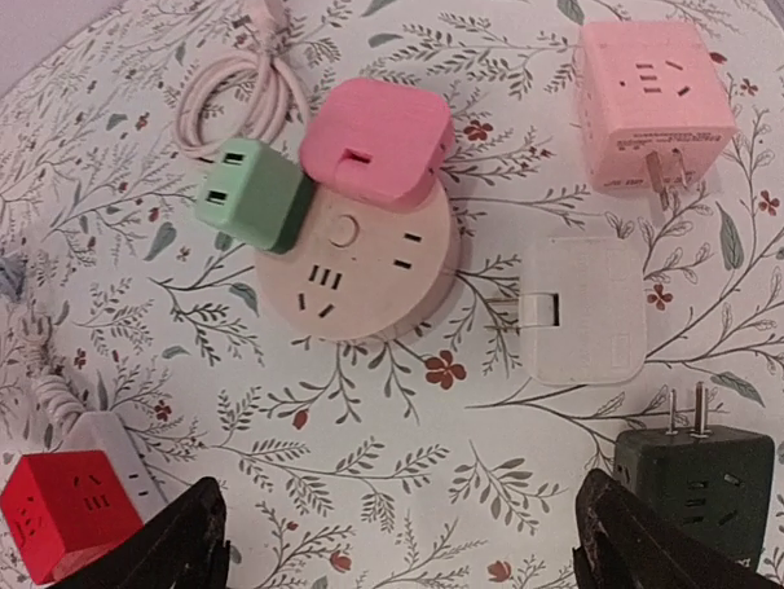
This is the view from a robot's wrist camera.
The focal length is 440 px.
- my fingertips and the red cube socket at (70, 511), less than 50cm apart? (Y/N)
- Y
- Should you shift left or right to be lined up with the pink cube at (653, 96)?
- Right
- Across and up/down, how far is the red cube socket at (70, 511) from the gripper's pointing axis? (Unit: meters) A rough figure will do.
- 0.17m to the left, 0.09m down
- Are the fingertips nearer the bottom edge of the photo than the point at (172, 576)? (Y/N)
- N
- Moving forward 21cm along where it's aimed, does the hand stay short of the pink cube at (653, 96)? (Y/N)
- N
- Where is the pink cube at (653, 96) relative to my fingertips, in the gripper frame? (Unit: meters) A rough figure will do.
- 0.10m to the right, 0.09m up, 0.10m forward
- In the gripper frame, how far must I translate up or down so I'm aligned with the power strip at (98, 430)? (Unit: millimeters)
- 97mm down
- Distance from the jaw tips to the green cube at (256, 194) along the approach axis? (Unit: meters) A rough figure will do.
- 0.11m
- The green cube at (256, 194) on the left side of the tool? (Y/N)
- Y
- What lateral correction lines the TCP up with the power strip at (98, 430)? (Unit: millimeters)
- 190mm to the left
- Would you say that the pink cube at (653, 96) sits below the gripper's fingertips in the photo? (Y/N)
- N
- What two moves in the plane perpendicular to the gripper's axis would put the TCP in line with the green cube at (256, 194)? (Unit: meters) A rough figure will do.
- 0.06m to the left, 0.04m up
